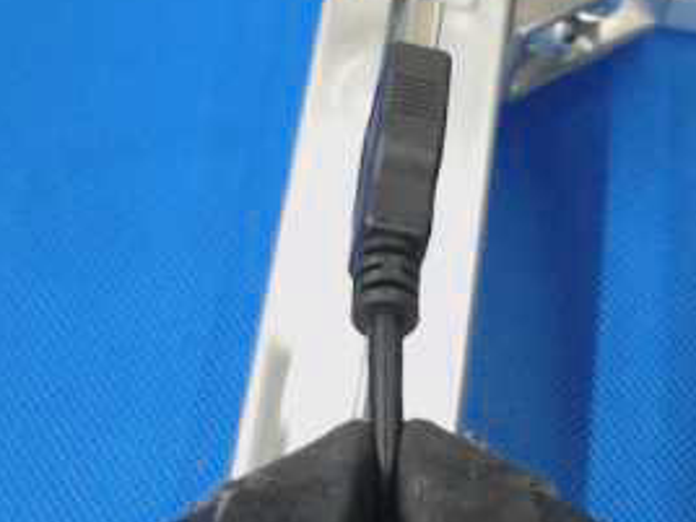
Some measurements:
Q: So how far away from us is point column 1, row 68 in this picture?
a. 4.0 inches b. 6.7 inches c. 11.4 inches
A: c
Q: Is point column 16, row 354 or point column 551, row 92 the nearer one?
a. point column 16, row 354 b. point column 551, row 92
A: a
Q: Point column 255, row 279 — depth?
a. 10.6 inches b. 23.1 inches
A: a
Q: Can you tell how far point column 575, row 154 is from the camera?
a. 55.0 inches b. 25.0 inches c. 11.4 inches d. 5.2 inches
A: c
